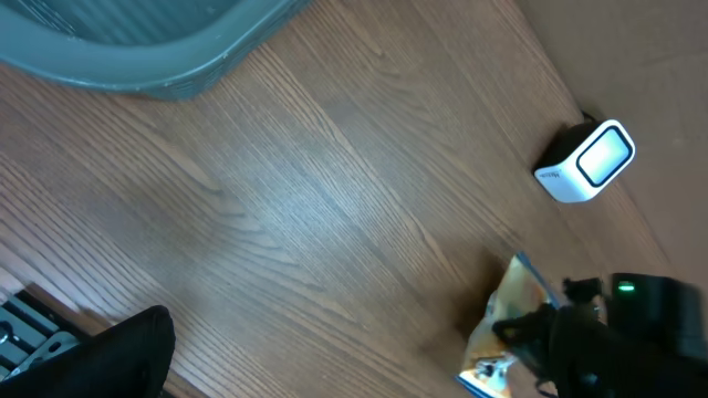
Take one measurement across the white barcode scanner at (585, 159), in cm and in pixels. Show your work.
Actual size ≈ 10.6 cm
Edges: (561, 135), (609, 183)
Size in the image = √((609 − 561)² + (183 − 135)²) = 68 px
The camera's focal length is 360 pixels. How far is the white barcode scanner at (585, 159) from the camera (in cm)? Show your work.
Distance = focal length × actual size / size in the image = 360 × 10.6 / 68 = 56.1 cm
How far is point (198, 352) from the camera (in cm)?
42.0
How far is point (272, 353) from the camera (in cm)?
45.2
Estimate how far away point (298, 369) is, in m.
0.464
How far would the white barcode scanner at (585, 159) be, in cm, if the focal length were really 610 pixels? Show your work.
Distance = focal length × actual size / size in the image = 610 × 10.6 / 68 = 95.1 cm
